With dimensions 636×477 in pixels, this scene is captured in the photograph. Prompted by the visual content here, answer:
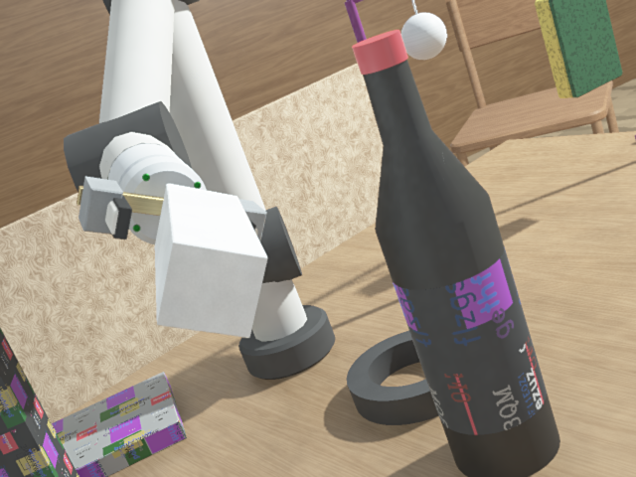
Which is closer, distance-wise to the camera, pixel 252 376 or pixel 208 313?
pixel 208 313

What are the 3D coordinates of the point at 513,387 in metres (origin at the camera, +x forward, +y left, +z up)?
(0.500, -0.126, -0.096)

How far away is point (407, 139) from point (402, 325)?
0.356 meters

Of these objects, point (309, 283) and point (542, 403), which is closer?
point (542, 403)

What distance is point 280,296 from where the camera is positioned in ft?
2.519

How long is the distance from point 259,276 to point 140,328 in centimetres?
86.0

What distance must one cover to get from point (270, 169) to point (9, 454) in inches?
29.97

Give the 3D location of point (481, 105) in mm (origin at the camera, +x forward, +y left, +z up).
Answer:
(2558, -538, 437)

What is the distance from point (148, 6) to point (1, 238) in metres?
0.511

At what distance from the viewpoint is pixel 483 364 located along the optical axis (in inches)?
19.37

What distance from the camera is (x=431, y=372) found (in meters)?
0.514

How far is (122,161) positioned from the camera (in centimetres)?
53.8

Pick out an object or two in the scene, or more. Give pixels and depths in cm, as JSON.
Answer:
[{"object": "ball", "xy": [423, 36], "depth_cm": 78.1}, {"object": "box", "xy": [122, 428], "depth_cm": 74.6}]

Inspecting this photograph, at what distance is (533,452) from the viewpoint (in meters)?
0.516

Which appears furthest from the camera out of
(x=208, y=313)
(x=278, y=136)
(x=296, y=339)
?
(x=278, y=136)

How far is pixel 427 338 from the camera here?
19.65 inches

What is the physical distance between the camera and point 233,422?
72.5cm

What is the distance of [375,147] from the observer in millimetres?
1438
